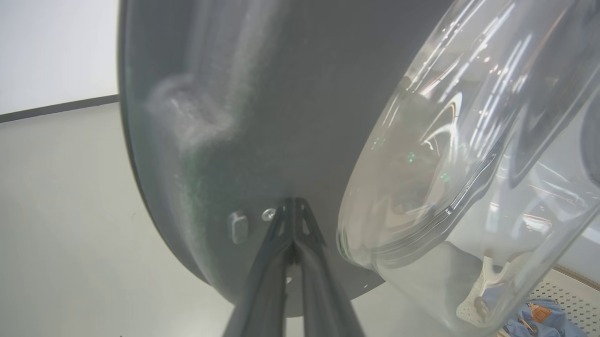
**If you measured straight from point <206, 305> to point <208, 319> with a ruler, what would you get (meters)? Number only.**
0.030

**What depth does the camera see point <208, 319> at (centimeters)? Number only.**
49.6

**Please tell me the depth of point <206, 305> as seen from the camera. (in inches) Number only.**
20.3

